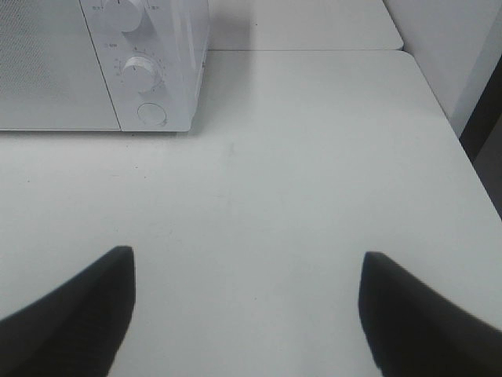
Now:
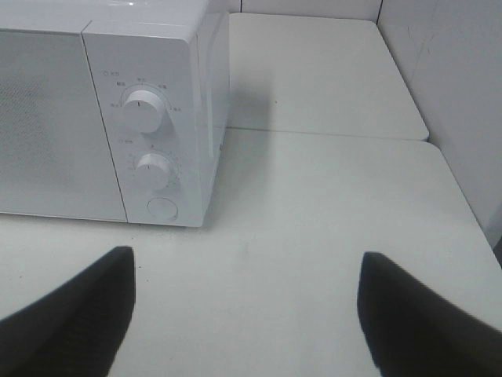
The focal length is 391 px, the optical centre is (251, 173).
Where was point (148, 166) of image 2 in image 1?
[134, 67]
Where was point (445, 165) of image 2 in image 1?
[417, 69]
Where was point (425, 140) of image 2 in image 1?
[400, 49]
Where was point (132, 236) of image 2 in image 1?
[127, 145]
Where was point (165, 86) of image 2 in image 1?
out of view
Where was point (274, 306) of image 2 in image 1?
[259, 190]
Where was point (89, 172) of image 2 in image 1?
[80, 81]
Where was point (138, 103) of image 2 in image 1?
[118, 0]
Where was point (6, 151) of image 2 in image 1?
[2, 64]
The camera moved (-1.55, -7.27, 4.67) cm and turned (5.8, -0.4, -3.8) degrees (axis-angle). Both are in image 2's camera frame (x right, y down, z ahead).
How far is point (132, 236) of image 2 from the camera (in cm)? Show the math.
Match in image 1: (127, 145)
Lens distortion: small
Corrected for the turn = (127, 145) rotated by (-5.8, 0.4, 3.8) degrees = (131, 177)
Parallax in y = 177 - 236 = -59 px
Pixels from centre = 177 - 173 = 4 px
Depth = (focal length * move down - pixels from centre * move ahead) / parallax = (391 * (-7.27) - 4 * 4.67) / (-59) = (-2842.57 - 18.68) / (-59) = -2861.25 / (-59) = 48.5 cm
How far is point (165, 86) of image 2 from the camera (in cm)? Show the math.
Match in image 1: out of view, so can't triangulate
Depth by eye ~ 35.6 cm
